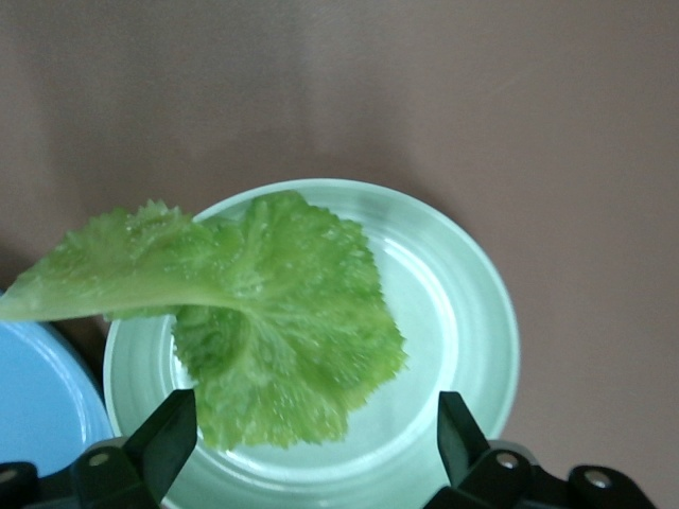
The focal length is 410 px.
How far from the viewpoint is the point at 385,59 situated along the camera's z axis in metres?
0.189

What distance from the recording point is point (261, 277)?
183mm

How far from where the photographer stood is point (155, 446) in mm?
119

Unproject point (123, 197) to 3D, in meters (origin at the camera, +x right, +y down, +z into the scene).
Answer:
(-0.101, -0.028, 0.189)

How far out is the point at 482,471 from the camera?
0.101 metres

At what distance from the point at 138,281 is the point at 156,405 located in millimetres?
81

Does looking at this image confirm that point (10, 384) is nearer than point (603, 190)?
Yes

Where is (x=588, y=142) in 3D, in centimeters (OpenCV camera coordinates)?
(12.8, -6.1, 21.2)

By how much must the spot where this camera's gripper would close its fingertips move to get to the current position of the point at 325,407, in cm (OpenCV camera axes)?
(0.2, 1.1, 3.9)

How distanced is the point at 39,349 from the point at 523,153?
0.251m

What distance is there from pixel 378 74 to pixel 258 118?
0.059m

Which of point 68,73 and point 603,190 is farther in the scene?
point 603,190

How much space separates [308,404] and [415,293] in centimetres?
7.7

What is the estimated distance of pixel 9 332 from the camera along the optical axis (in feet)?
0.603

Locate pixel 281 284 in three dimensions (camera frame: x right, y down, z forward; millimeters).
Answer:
(-28, 12, 188)

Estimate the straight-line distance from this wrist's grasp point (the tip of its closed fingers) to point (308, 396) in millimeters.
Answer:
38

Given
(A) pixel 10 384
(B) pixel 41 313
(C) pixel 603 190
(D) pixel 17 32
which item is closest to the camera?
(B) pixel 41 313

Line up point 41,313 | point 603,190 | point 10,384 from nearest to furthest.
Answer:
point 41,313
point 10,384
point 603,190

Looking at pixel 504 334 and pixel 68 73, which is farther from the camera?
pixel 504 334

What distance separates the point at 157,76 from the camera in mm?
178

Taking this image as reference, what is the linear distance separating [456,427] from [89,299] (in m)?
0.132

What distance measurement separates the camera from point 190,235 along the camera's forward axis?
167 mm

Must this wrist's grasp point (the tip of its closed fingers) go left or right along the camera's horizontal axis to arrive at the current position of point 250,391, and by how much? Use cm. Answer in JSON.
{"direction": "left", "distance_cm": 3.3}

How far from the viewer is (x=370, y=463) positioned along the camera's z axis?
23.5 cm

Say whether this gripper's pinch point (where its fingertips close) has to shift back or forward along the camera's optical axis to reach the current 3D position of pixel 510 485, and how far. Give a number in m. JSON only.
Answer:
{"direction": "back", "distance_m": 0.069}

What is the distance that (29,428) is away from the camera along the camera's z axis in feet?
0.659

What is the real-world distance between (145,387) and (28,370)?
0.177 feet
